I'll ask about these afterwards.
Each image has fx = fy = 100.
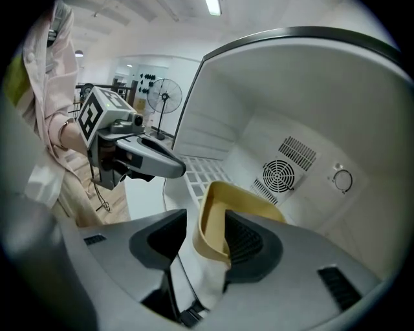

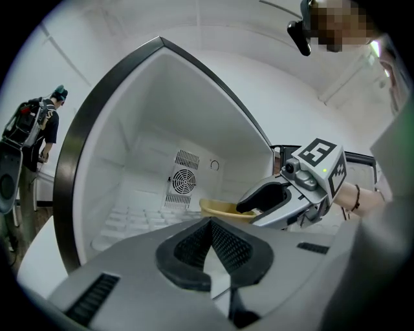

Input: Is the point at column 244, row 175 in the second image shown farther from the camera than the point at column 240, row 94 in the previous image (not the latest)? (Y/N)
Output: Y
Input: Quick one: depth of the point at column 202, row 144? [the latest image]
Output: around 329 millimeters
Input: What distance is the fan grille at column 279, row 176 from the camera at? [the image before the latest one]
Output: around 208 millimeters
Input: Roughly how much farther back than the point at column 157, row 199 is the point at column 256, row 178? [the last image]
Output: around 47 millimeters
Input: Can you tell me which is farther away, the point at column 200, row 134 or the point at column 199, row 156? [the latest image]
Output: the point at column 199, row 156
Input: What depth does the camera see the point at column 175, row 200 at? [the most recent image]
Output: around 293 millimeters
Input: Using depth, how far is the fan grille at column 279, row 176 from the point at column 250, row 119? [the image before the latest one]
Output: around 195 millimeters
